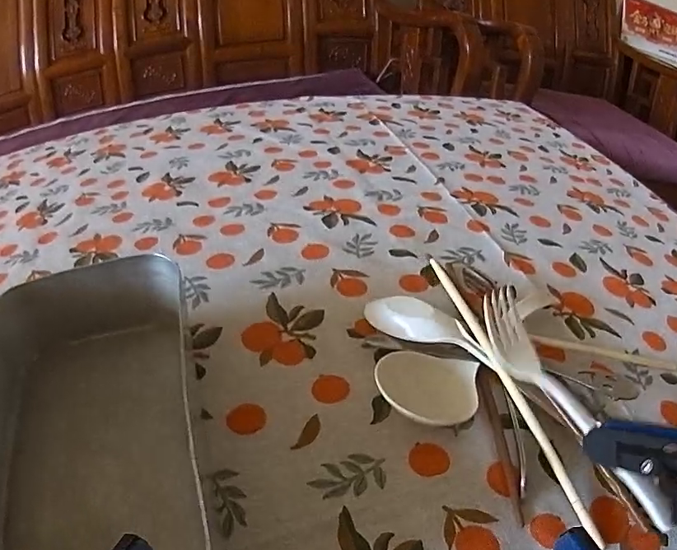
Prompt: Does the gap between the lens and the point at <555, 160> exceed 32 centimetres? Yes or no?
Response: Yes.

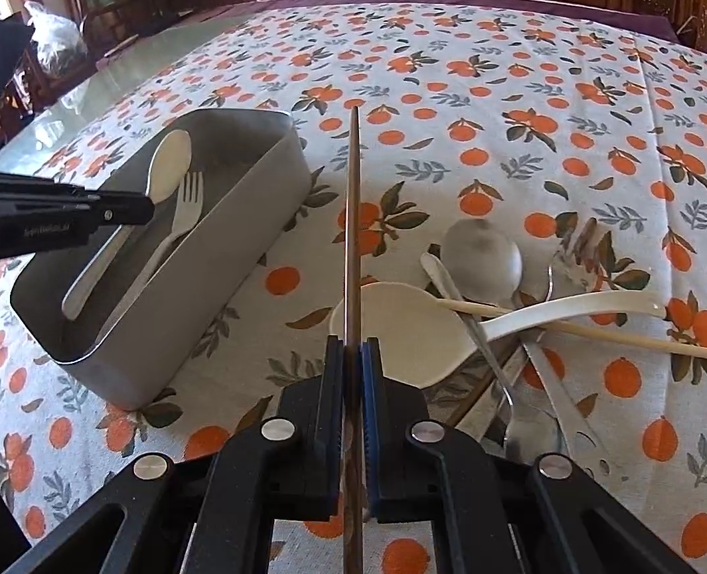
Prompt: Does the gap between the lens and the point at <433, 87> exceed 20 centimetres? Yes or no?
Response: Yes.

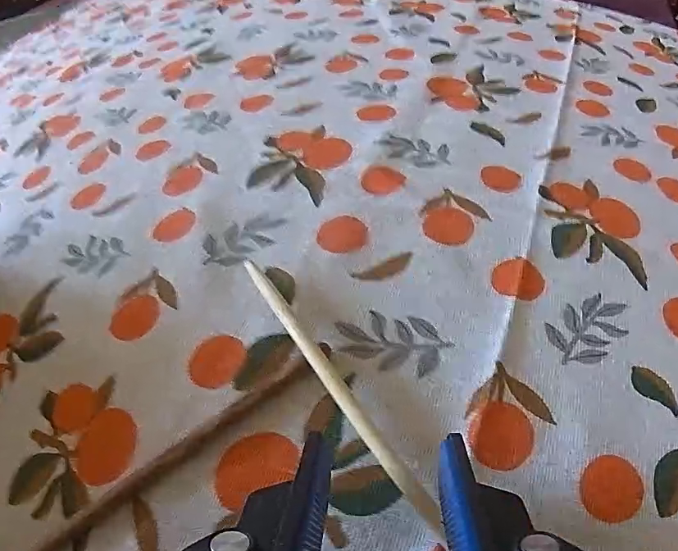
Prompt: Does the gap between the lens and the point at <191, 295> exceed 30 centimetres? Yes or no?
Response: No.

